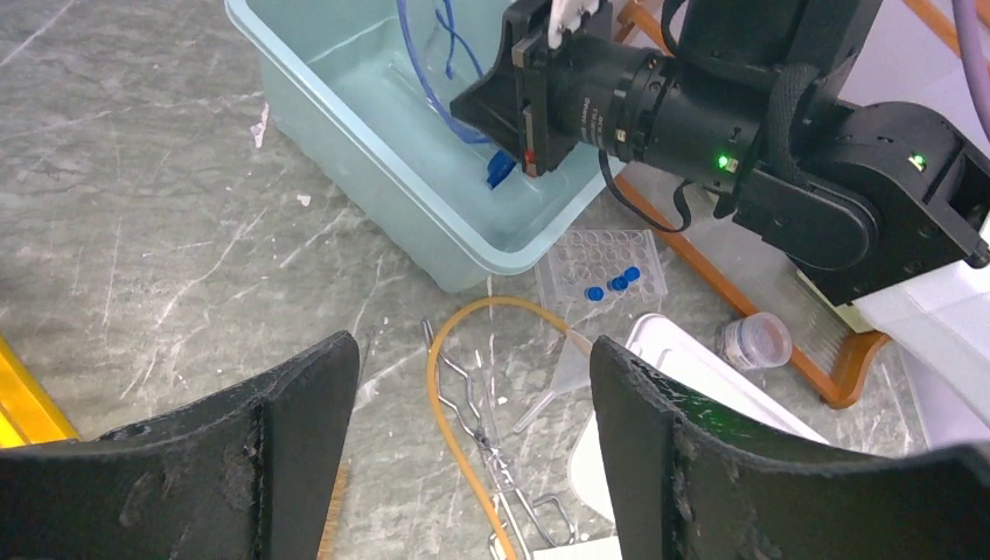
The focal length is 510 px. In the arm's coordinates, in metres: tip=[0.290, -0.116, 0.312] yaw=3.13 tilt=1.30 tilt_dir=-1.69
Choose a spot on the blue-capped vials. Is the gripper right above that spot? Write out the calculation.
Blue-capped vials: at (614, 282)
Going straight down, the gripper lands at: (352, 437)
Error right in the picture ≈ 0.205 m
Error up in the picture ≈ 0.135 m
Picture right, in the arm's axes = (cos(yaw), sin(yaw)) = (cos(3.13), sin(3.13)) = (-1.000, 0.012)
Picture up, in the arm's axes = (-sin(yaw), cos(yaw)) = (-0.012, -1.000)
Move = error right × picture right + error up × picture up = 0.205 × (-1.000, 0.012) + 0.135 × (-0.012, -1.000) = (-0.207, -0.133) m
New position = tip + move = (0.290, -0.116) + (-0.207, -0.133) = (0.083, -0.249) m
Distance to move = √((-0.207)² + (-0.133)²) = 0.246 m
Lined up (within 0.02 m)? 0.246 ≥ 0.02, so no
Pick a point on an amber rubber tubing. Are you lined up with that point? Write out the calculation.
Amber rubber tubing: at (433, 361)
Going straight down, the gripper lands at: (352, 437)
Error right in the picture ≈ 0.062 m
Error up in the picture ≈ 0.067 m
Picture right, in the arm's axes = (cos(yaw), sin(yaw)) = (cos(3.13), sin(3.13)) = (-1.000, 0.012)
Picture up, in the arm's axes = (-sin(yaw), cos(yaw)) = (-0.012, -1.000)
Move = error right × picture right + error up × picture up = 0.062 × (-1.000, 0.012) + 0.067 × (-0.012, -1.000) = (-0.063, -0.066) m
New position = tip + move = (0.290, -0.116) + (-0.063, -0.066) = (0.227, -0.182) m
Distance to move = √((-0.063)² + (-0.066)²) = 0.091 m
Lined up (within 0.02 m)? 0.091 ≥ 0.02, so no
